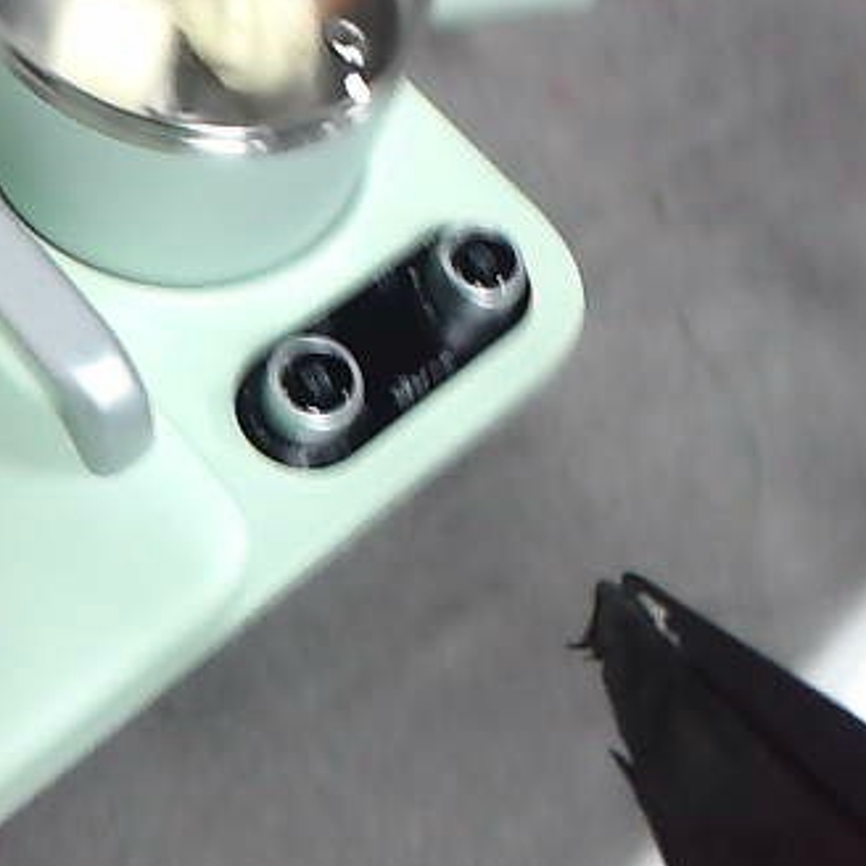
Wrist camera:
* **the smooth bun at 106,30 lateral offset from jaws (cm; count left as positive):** 5
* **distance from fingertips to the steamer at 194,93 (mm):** 311
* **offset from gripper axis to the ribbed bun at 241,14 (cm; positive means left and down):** (1, -3)
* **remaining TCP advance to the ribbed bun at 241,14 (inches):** 12
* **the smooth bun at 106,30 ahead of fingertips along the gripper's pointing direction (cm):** 30
